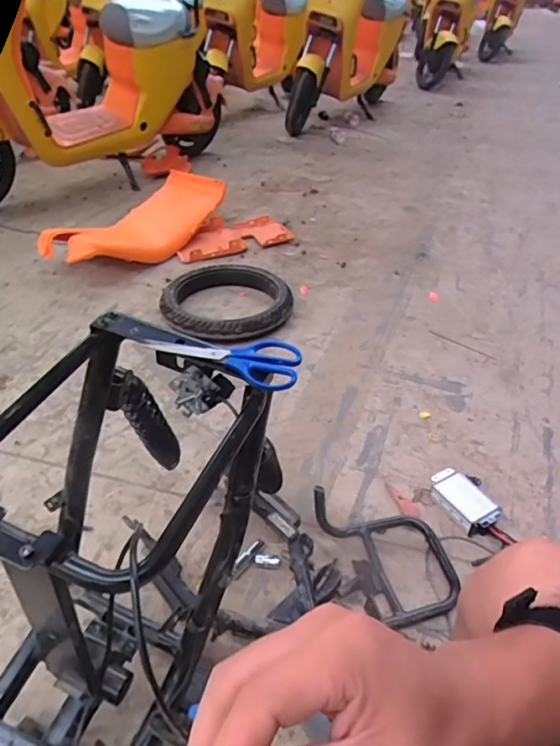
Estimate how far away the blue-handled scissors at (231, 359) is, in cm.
54.2
